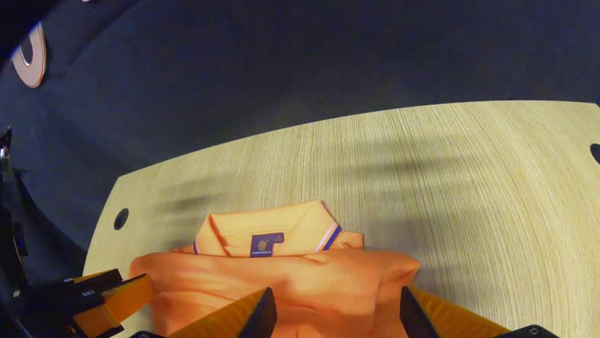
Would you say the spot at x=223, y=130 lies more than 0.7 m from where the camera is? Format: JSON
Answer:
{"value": false}
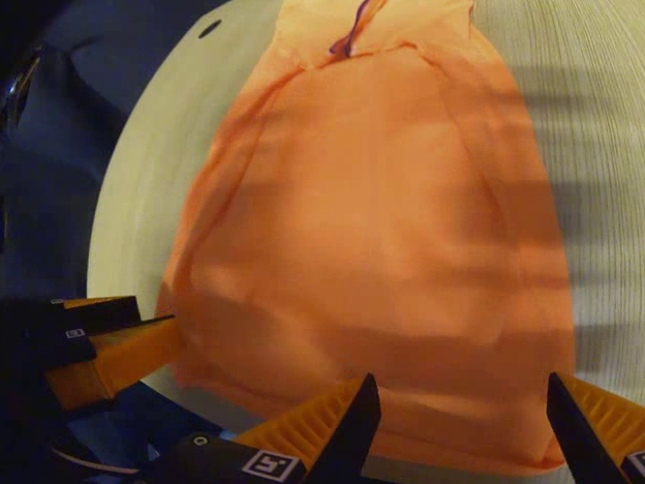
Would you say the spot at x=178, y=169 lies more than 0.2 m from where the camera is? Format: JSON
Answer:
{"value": true}
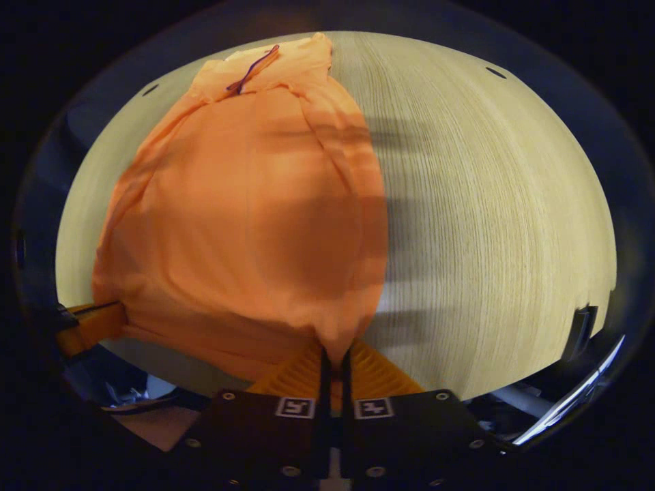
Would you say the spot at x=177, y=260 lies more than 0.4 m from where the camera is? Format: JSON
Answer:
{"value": false}
